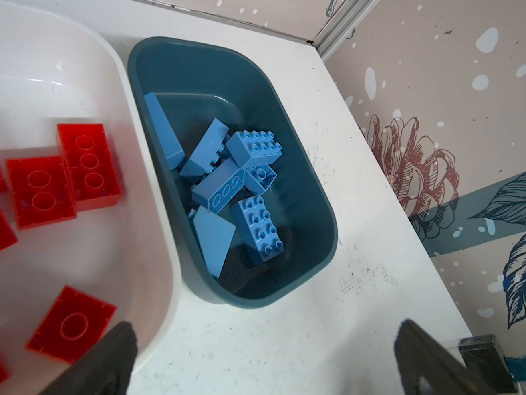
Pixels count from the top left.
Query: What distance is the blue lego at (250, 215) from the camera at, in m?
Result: Close to 0.280 m.
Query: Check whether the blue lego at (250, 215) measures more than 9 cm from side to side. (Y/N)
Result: N
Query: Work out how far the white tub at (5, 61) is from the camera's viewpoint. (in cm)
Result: That's 21.2 cm.
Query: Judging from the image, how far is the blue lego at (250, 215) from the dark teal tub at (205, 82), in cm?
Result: I get 16.1 cm.
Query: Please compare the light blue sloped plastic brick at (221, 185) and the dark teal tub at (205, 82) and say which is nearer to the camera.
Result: Should be the light blue sloped plastic brick.
